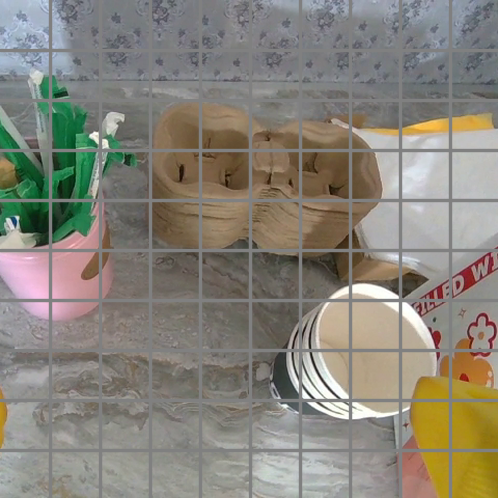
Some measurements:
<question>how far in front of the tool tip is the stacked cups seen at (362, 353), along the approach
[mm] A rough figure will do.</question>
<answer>212 millimetres.</answer>
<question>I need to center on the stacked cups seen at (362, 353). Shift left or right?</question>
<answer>Right.</answer>
